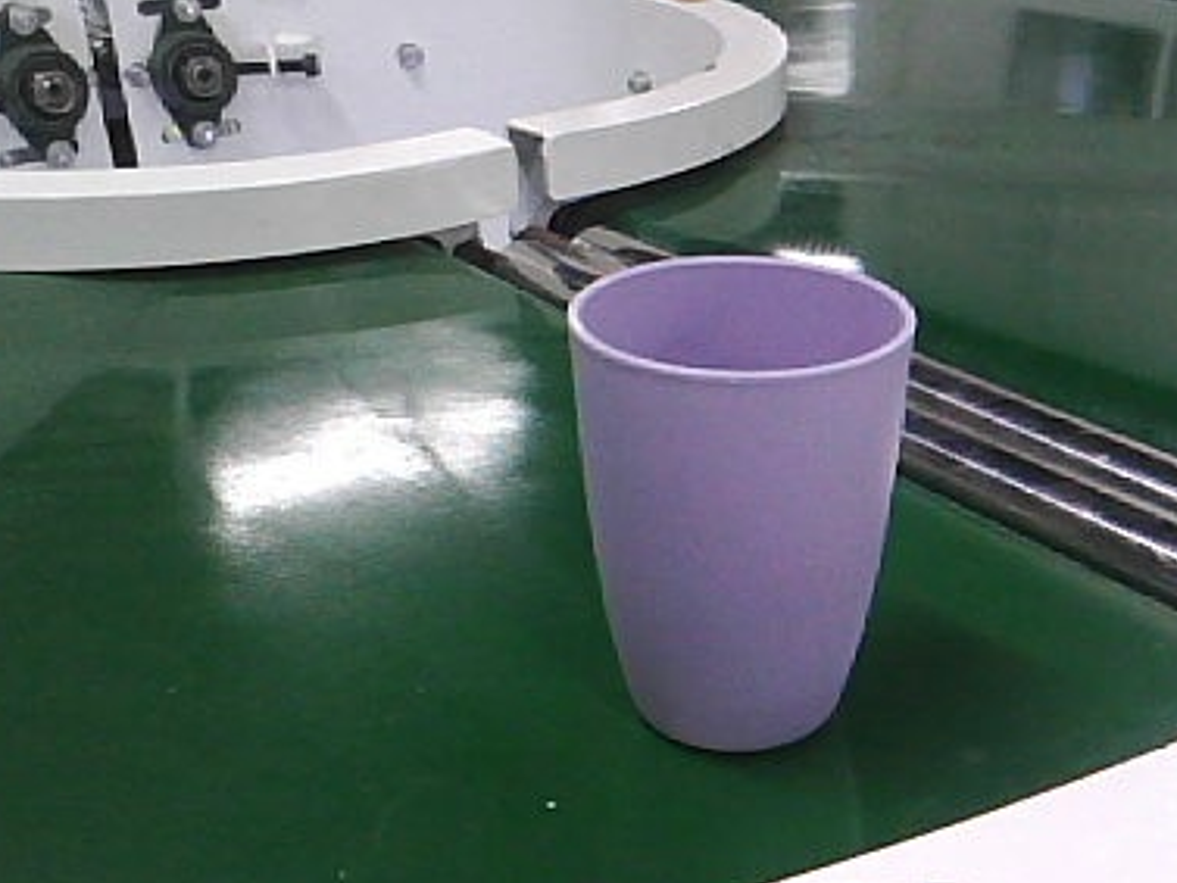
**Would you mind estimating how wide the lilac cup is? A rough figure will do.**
7 cm

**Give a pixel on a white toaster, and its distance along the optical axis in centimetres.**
not in the image

